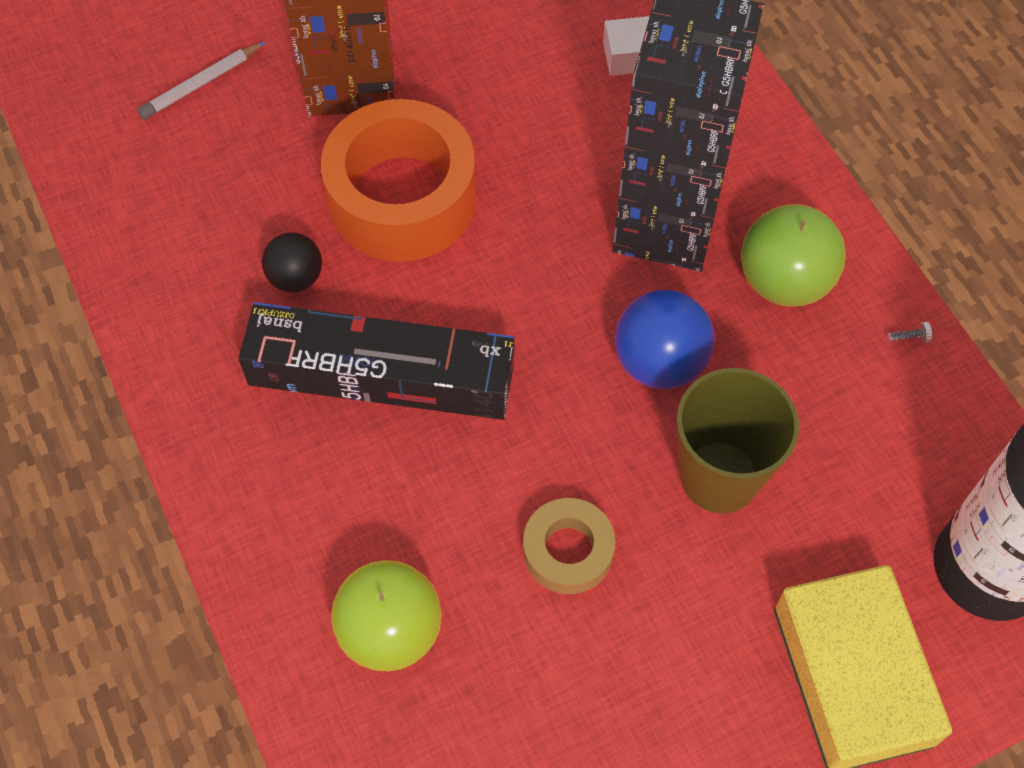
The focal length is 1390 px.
1. Which is closest to the camera between the cup at (733, 437) and the pencil at (196, 81)? Reply in plain English.
Closer: the cup
2. How far does the bolt at (917, 333) lie from the point of view of this shot? A rough figure will do. Reply in plain English.
Close to 0.98 m.
3. Depth check: which is nearer the camera, the ball at (664, 339) or point (213, 664)? Reply in plain English.
It's the ball at (664, 339).
4. Which of point (907, 235) and point (553, 611) is at the front, depth-wise? Reply in plain English.
It looks like point (553, 611) is nearer.
5. Can you tell how far point (808, 223) is from the camera? A rough figure will do. Reply in plain English.
0.96 m from the camera.
6. How far into the scene is point (549, 513), counting from the camera? A rough figure will do. Reply in plain English.
It's roughly 0.91 m from the lens.
7. What is the direct line distance between the cup at (733, 437) and the ball at (664, 339)? A rough figure will do. Reply in plain English.
~0.08 m
8. Seen from the camera, which is farther off, point (898, 141) or point (855, 690)? Reply in plain English.
Point (898, 141) is farther.
